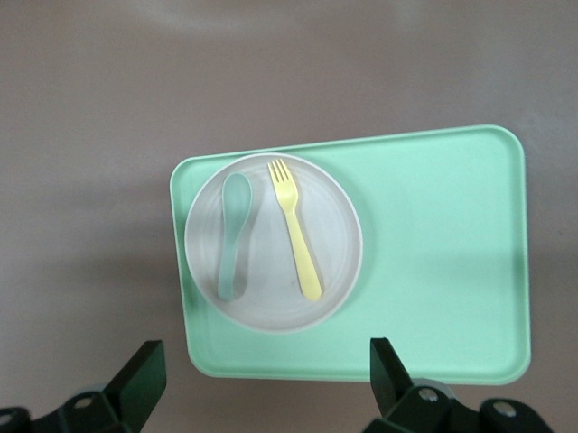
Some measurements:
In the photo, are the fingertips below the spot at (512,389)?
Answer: no
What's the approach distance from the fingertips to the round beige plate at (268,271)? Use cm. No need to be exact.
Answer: 24
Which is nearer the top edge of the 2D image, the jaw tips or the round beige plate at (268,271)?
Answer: the round beige plate at (268,271)
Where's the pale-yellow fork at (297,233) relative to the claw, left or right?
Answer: right
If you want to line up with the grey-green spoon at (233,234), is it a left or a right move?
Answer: left
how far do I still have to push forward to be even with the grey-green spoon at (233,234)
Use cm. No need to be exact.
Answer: 23
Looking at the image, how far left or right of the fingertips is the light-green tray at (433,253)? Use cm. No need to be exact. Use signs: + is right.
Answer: 17
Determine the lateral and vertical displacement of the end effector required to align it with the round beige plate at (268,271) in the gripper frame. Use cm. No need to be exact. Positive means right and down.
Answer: [-1, 3]
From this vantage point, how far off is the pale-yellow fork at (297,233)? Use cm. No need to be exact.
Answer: 39
